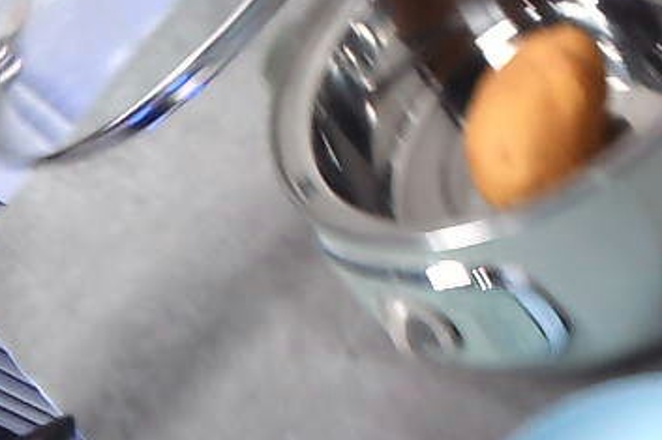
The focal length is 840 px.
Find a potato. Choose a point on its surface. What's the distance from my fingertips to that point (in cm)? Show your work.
Where the fingertips would meet: at (379, 439), depth ≈ 13.4 cm
Potato: at (535, 130), depth ≈ 38.1 cm
Forward = object depth − fingertip depth = 38.1 − 13.4 = 24.7 cm
Right of the fingertips ≈ 7.0 cm
Down from the fingertips ≈ -9.2 cm
Distance = √(forward² + right² + down²) = √(24.7² + 7.0² + (-9.2)²) = 27.3 cm
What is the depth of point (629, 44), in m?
0.440
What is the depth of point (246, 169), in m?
0.656
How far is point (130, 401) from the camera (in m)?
0.585
